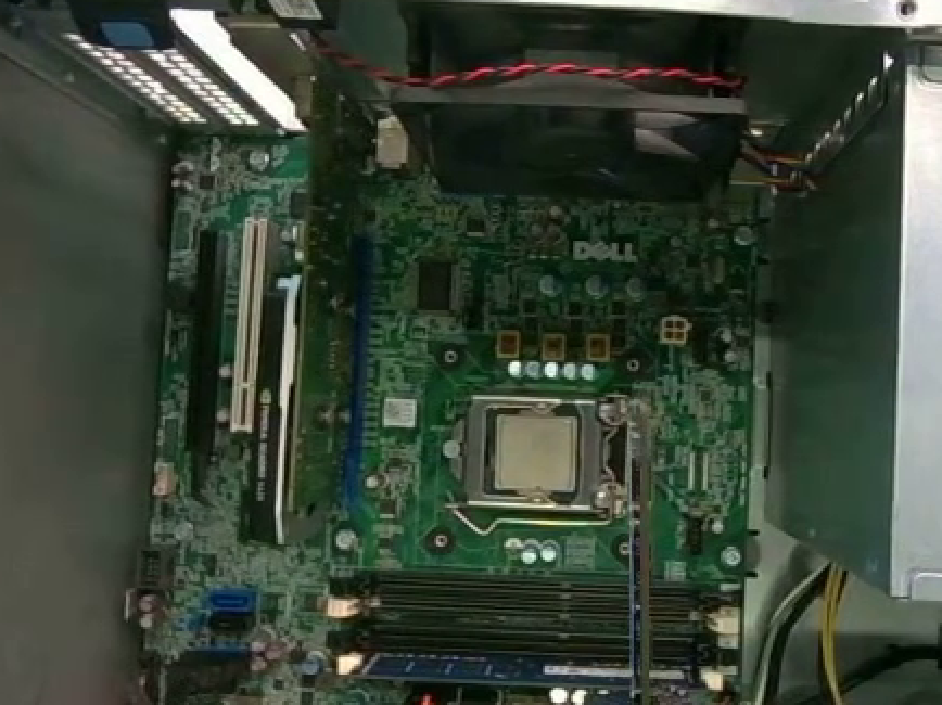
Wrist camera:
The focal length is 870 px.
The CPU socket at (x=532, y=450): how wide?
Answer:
Something like 57 mm.
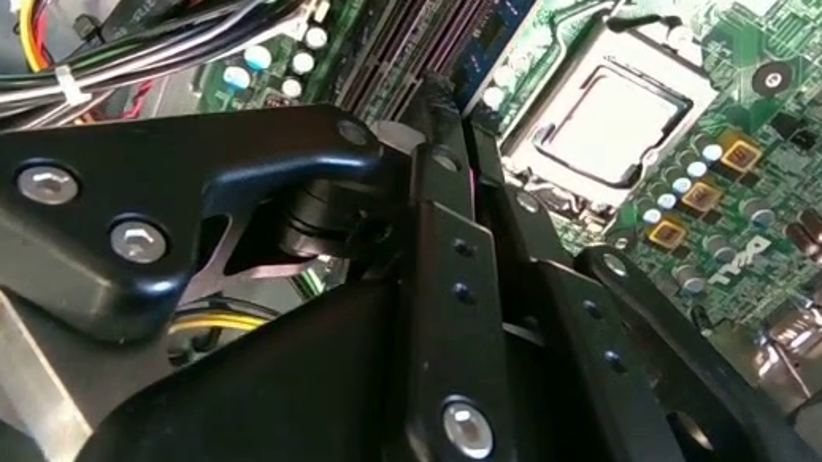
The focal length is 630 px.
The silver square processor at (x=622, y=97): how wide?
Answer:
Something like 56 mm.
